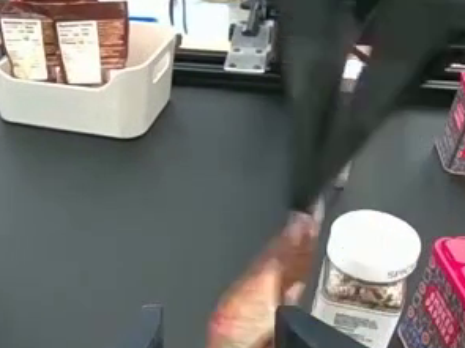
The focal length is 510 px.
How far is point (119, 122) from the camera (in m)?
0.531
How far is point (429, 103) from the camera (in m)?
0.604
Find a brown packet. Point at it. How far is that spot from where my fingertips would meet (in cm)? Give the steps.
Where the fingertips would meet: pixel (218, 337), depth ≈ 11.0 cm
Brown packet: pixel (92, 22), depth ≈ 49.6 cm
Forward = object depth − fingertip depth = 49.6 − 11.0 = 38.6 cm
Right of the fingertips ≈ -8.7 cm
Down from the fingertips ≈ -23.9 cm
Distance = √(forward² + right² + down²) = √(38.6² + (-8.7)² + (-23.9)²) = 46.2 cm
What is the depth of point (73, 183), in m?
0.490
